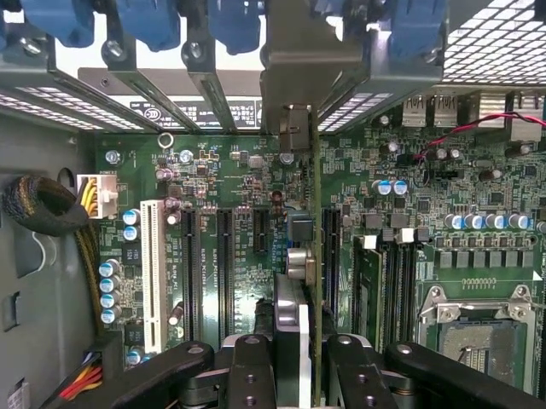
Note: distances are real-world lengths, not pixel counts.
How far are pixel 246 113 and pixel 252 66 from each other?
0.190ft

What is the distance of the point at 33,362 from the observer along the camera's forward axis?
15.0 cm

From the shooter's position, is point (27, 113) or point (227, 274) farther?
point (227, 274)

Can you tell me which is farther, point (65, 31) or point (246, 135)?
point (246, 135)

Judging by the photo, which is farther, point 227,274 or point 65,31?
point 227,274

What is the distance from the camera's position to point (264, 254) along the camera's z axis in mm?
199

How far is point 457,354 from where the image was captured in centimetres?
20.8

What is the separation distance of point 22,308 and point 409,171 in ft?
0.69

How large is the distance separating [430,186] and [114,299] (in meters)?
0.20

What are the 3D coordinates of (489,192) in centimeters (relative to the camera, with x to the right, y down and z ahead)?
(13.2, -1.0, 20.3)

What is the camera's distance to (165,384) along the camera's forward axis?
0.278 ft

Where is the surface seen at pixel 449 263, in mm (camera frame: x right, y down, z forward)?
(105, 33, 198)

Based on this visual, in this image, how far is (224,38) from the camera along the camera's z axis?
79mm

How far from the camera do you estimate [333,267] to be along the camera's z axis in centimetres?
19.7

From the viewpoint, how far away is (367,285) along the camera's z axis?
7.30 inches

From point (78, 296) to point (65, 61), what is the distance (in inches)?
5.56

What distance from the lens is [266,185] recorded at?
19.7cm

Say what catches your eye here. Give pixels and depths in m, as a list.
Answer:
- gpu (301,311): 0.113 m
- green motherboard (239,169): 0.196 m
